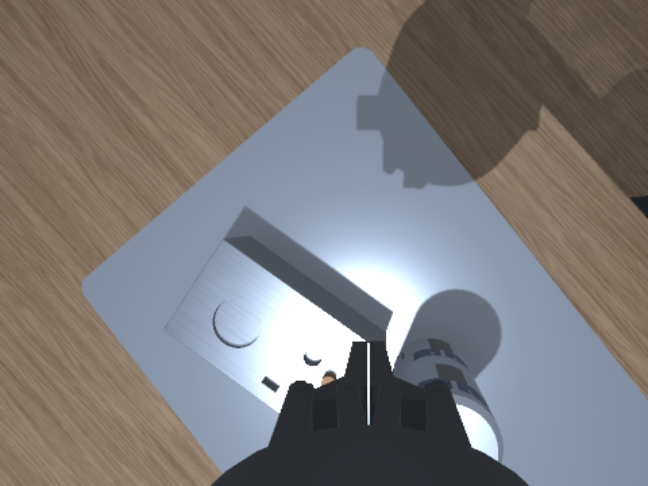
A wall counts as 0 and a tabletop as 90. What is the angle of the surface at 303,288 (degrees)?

About 1 deg

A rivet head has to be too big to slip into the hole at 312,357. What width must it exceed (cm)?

About 1.4cm

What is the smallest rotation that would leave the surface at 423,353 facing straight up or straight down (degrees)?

About 90 deg

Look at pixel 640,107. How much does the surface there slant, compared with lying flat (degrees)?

About 0 deg

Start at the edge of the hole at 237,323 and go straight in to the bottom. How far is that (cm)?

About 0.4cm

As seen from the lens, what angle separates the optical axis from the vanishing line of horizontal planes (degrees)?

About 80 deg

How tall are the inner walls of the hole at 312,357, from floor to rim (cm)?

About 0.8cm

